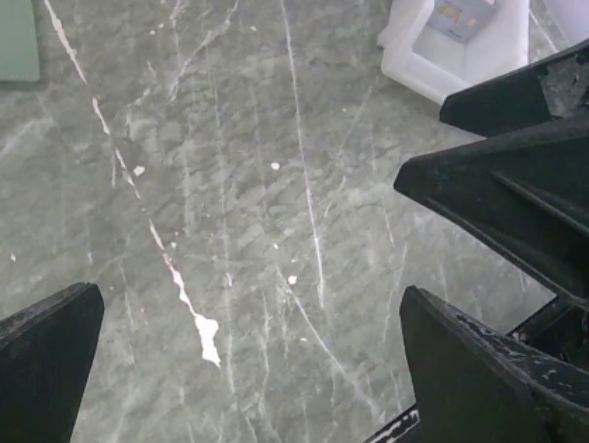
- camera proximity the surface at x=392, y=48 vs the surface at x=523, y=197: the surface at x=523, y=197
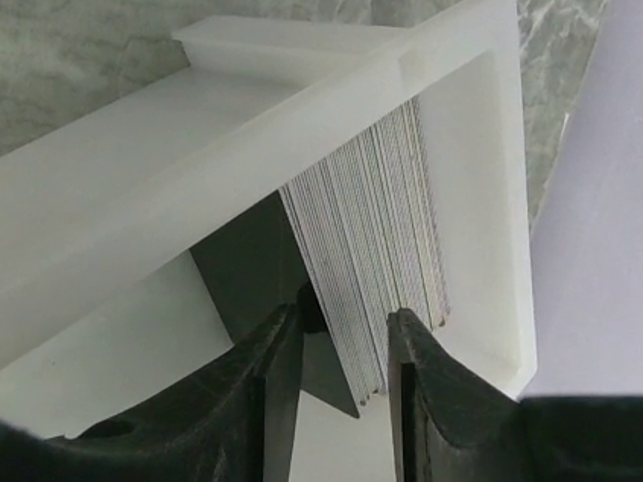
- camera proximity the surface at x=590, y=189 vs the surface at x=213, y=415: the surface at x=213, y=415
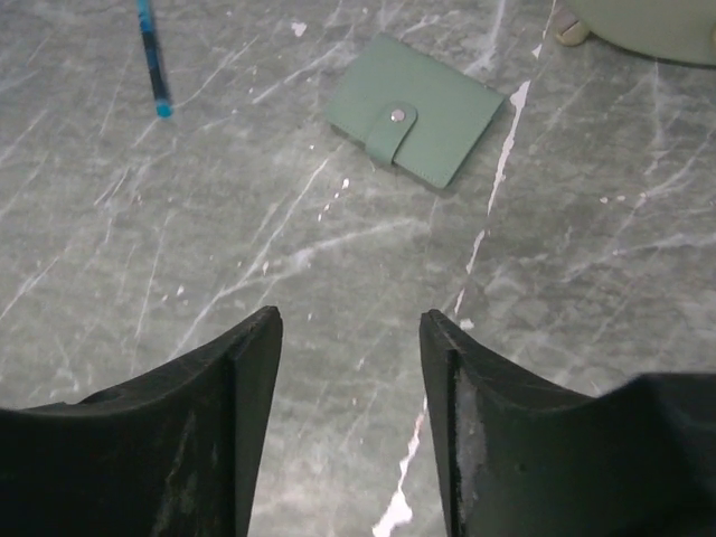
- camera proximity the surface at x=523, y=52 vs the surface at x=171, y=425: the surface at x=171, y=425
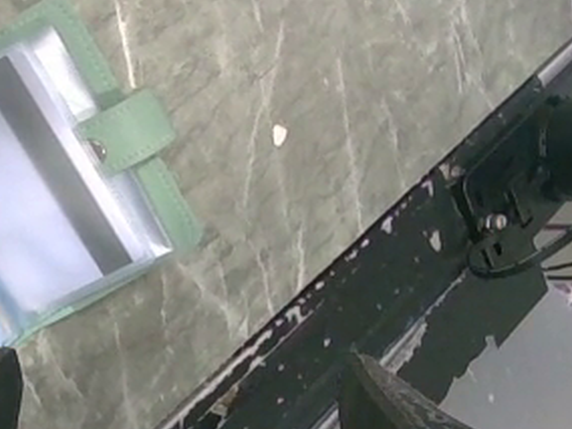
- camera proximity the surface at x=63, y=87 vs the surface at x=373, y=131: the surface at x=63, y=87
